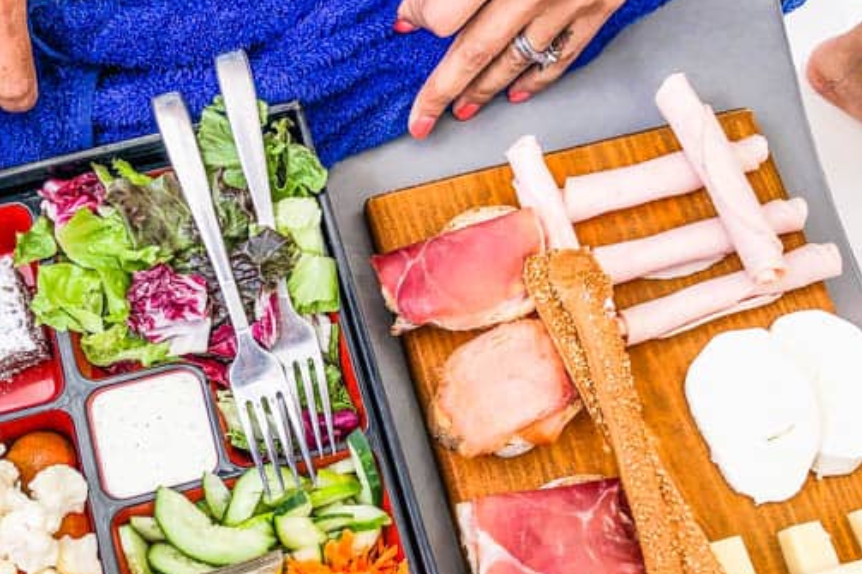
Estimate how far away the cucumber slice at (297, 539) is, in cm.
56.0
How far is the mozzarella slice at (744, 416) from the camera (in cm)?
61.3
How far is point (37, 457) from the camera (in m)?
0.588
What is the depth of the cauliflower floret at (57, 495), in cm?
56.8
